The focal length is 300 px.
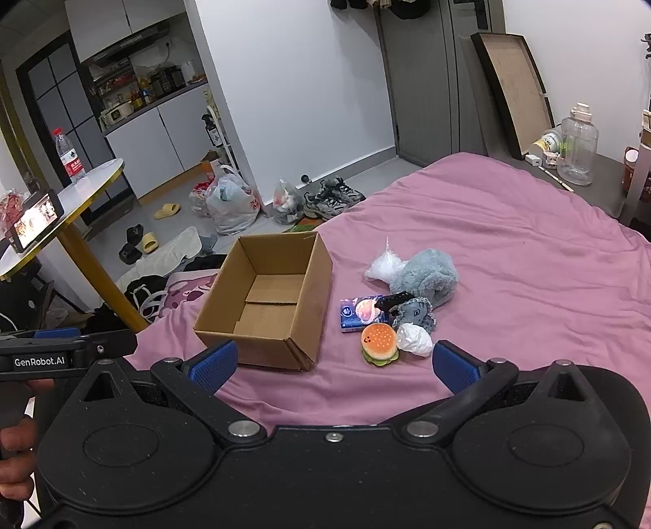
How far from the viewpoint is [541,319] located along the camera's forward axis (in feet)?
1.16

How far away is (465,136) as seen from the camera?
1.26m

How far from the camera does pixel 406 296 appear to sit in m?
0.39

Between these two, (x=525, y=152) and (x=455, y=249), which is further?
(x=525, y=152)

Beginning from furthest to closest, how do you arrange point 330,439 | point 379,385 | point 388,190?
point 388,190
point 379,385
point 330,439

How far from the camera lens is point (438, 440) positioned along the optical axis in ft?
0.17

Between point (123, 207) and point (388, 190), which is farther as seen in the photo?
point (123, 207)

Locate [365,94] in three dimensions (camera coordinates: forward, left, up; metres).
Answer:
(1.459, -0.169, 0.954)

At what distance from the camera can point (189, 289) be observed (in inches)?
43.47

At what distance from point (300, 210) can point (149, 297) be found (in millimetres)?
809

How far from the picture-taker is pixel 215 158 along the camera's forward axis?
1.71 m

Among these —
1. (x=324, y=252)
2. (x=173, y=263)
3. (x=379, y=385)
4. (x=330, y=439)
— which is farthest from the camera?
(x=173, y=263)

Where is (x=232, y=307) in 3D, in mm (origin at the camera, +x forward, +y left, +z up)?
(480, 169, -63)

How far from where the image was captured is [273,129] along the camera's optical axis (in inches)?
52.29

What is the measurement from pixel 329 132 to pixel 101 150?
213.5 cm

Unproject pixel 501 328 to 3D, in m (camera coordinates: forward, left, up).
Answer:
(0.369, -0.229, -0.081)

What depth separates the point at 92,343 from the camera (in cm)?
13.9

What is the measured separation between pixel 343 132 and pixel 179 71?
5.373 ft

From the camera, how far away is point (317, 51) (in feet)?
3.91

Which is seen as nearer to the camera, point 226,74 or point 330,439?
point 330,439

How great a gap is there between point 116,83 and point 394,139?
235.9 centimetres

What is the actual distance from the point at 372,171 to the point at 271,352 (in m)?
1.51

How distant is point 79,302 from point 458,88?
2.10 m
